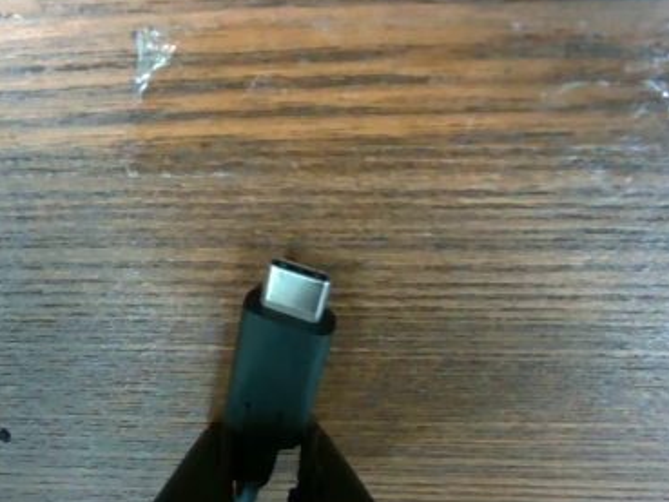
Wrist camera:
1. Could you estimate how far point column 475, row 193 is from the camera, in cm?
About 7.4 centimetres.
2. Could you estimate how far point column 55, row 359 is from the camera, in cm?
About 8.5 centimetres.
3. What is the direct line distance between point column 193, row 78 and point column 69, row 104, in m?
About 0.015 metres.
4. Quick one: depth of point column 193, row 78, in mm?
About 65 millimetres.
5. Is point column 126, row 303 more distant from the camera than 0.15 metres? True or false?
False.
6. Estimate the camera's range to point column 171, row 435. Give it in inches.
About 3.7 inches.
